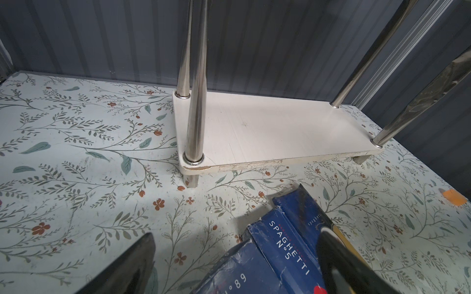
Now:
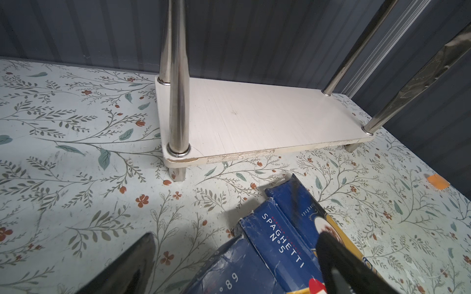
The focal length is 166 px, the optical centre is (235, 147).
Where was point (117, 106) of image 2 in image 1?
[137, 116]
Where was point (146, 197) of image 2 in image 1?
[162, 201]
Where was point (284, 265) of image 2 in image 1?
[289, 271]
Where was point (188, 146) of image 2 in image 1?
[202, 155]
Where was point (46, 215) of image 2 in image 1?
[77, 213]
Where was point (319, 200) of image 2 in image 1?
[326, 211]
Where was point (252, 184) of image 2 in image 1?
[260, 193]
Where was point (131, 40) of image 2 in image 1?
[152, 57]
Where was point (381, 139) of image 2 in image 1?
[392, 152]
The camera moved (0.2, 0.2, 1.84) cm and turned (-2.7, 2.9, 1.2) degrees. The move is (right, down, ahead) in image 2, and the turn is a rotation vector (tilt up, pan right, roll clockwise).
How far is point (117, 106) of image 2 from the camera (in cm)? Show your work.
In image 1: (137, 116)
Lens distortion: small
Without the rotation = (137, 116) rotated by (2.7, -2.9, -1.2) degrees = (124, 109)
Parallax in x = 124 − 117 = 7 px, too small to triangulate
Estimated depth ≈ 32.5 cm
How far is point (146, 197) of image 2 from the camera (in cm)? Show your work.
In image 1: (162, 201)
Lens distortion: small
Without the rotation = (162, 201) rotated by (2.7, -2.9, -1.2) degrees = (154, 195)
Parallax in x = 154 − 146 = 8 px, too small to triangulate
Estimated depth ≈ 23.3 cm
